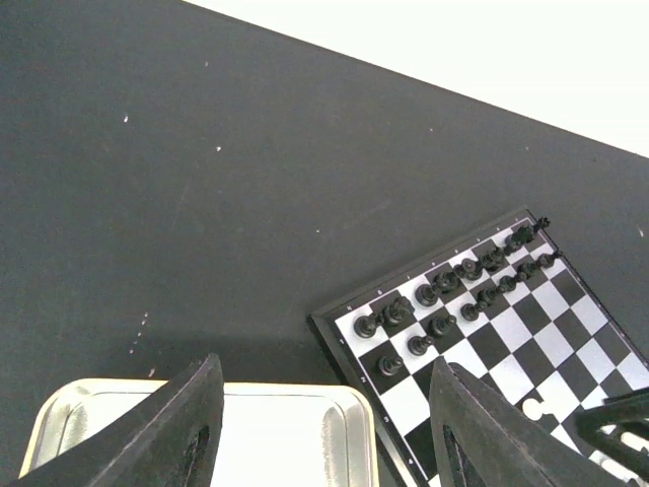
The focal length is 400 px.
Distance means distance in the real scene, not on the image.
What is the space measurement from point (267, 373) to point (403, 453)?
111 mm

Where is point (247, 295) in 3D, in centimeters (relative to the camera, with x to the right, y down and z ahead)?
(-6.1, 3.9, 31.4)

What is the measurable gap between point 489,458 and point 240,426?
9.31 inches

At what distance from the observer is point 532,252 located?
403 millimetres

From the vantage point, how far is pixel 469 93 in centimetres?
55.9

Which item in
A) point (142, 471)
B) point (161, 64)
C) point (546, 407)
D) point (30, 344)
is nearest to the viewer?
point (142, 471)

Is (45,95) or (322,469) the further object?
(45,95)

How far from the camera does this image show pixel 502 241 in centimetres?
39.5

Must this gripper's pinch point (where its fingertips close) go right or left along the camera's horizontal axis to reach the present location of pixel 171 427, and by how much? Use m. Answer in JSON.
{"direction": "left", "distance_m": 0.028}

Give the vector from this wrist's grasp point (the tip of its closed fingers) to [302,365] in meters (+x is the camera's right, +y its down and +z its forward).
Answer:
(-0.018, 0.057, 0.205)

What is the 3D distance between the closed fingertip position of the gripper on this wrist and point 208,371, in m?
0.028

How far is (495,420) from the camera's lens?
0.065 meters

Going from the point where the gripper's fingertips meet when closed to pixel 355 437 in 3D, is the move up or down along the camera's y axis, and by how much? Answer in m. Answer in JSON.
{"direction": "down", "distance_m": 0.093}

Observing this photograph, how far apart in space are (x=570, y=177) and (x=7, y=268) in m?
0.594

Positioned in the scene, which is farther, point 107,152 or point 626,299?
point 626,299

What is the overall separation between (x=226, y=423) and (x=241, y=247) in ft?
0.444

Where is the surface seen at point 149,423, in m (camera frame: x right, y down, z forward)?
(-0.029, 0.029, 0.064)

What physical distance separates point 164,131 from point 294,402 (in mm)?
263

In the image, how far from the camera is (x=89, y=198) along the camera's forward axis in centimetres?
31.4

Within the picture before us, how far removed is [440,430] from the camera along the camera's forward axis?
0.309ft

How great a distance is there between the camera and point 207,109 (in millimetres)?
390

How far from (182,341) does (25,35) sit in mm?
339

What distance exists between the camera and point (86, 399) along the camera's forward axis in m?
0.247

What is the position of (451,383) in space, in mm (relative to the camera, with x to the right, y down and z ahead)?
(27, 29, 85)

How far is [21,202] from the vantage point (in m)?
0.298

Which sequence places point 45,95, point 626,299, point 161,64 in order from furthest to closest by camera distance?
point 626,299 → point 161,64 → point 45,95

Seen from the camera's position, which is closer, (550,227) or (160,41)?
(160,41)
